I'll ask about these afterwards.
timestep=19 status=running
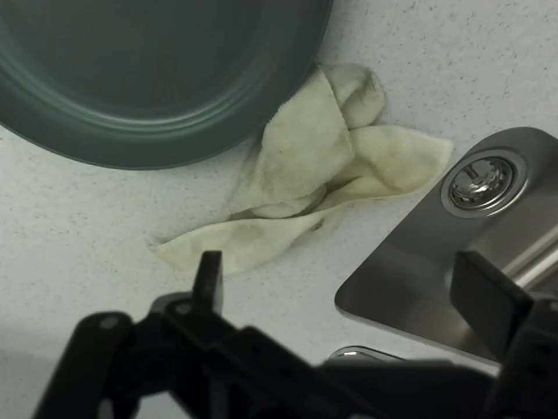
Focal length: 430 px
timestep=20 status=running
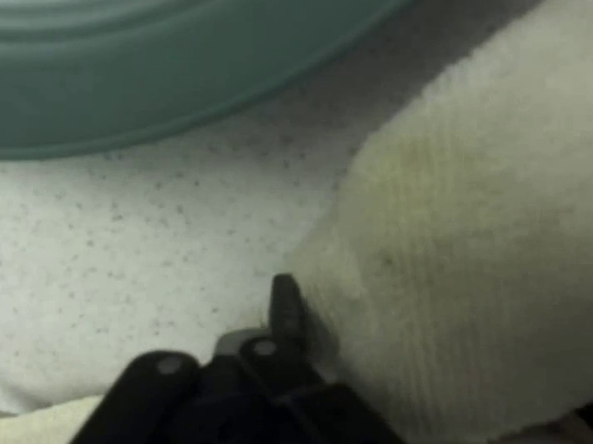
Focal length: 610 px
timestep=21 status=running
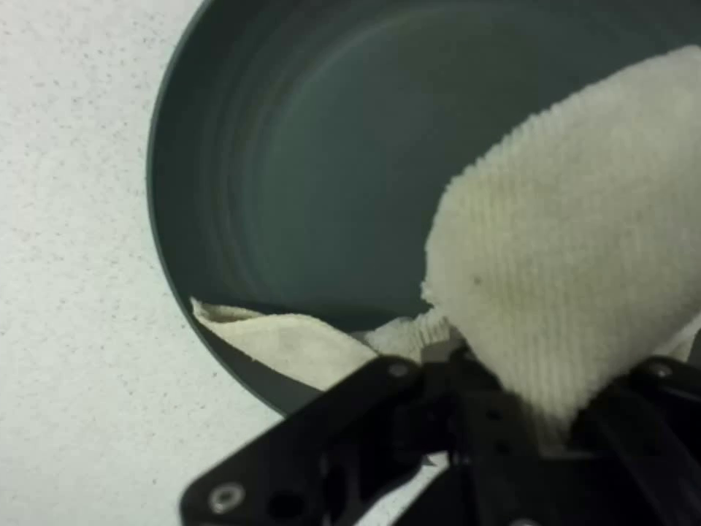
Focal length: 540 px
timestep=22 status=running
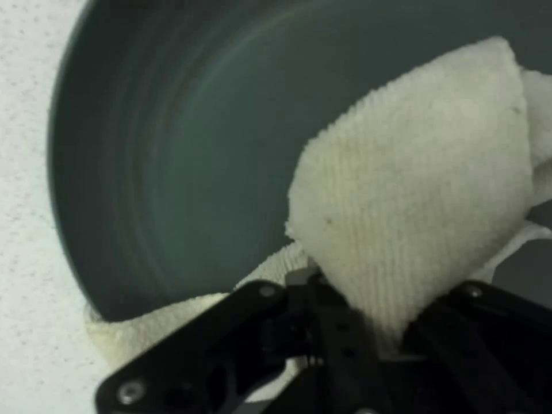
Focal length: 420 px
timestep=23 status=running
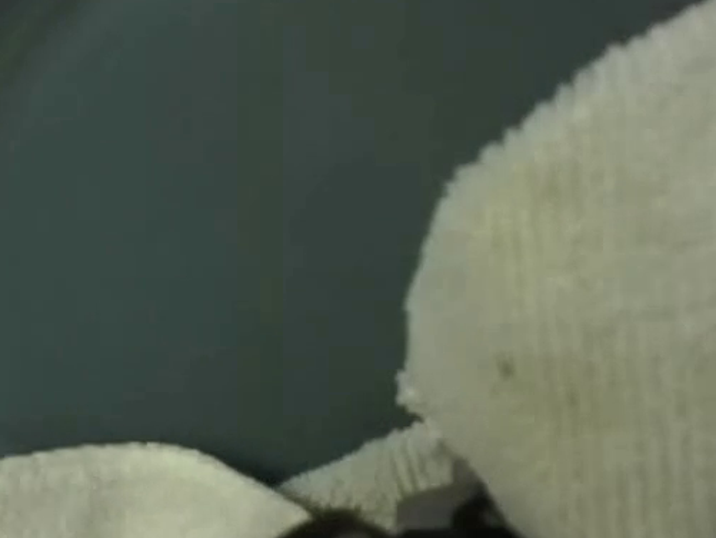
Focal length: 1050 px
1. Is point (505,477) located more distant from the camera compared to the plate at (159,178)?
no
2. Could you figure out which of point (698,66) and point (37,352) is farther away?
point (37,352)
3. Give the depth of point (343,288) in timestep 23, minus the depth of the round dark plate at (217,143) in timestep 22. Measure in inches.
1.1 inches
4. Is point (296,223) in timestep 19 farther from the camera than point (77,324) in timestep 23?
yes
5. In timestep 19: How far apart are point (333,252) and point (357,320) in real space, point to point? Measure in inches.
4.8 inches
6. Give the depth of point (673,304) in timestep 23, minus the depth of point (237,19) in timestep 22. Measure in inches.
-1.4 inches
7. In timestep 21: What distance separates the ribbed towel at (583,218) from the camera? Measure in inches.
4.3 inches
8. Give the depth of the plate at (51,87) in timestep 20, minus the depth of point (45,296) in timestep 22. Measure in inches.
-4.3 inches
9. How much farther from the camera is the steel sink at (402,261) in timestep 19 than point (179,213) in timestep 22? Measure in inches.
14.1 inches
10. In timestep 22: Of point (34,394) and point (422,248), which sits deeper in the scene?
point (34,394)
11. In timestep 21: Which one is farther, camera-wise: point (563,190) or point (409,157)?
point (409,157)
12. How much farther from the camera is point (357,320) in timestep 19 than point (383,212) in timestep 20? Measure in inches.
14.7 inches
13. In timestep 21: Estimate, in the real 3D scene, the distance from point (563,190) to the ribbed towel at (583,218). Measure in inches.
0.3 inches
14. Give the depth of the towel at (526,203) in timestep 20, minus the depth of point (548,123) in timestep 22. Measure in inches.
-0.9 inches
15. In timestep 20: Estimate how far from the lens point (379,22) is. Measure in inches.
3.8 inches
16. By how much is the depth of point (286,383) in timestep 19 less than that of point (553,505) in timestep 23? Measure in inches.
1.5 inches
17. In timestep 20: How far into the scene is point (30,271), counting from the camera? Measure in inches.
7.2 inches
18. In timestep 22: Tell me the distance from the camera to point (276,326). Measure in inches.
4.7 inches
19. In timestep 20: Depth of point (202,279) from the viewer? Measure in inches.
6.9 inches
